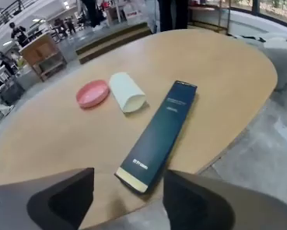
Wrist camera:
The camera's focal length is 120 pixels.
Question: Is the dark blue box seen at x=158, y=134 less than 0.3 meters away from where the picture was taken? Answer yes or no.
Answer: Yes.

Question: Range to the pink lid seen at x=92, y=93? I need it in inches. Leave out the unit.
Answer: 10.5

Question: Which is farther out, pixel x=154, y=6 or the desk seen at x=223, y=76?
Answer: pixel x=154, y=6

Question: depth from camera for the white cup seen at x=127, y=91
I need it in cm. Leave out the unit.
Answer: 20.1

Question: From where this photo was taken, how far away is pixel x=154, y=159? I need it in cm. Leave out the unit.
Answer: 13.2

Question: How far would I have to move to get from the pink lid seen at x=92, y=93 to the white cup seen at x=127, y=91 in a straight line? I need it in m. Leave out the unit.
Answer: 0.118

